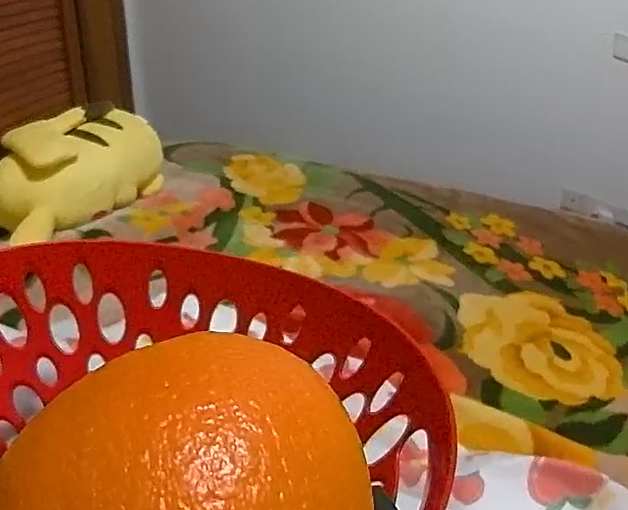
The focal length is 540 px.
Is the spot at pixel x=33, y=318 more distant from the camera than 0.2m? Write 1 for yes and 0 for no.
1
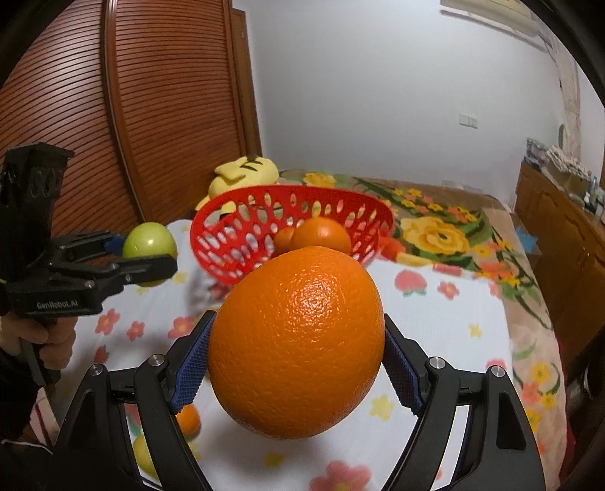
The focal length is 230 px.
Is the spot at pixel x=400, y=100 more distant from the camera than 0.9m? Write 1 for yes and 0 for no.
1
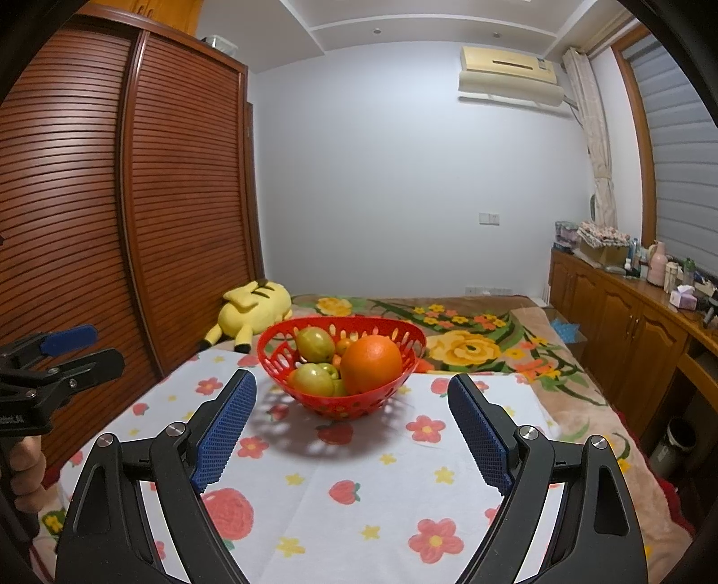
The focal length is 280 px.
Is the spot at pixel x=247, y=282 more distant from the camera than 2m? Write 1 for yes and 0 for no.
0
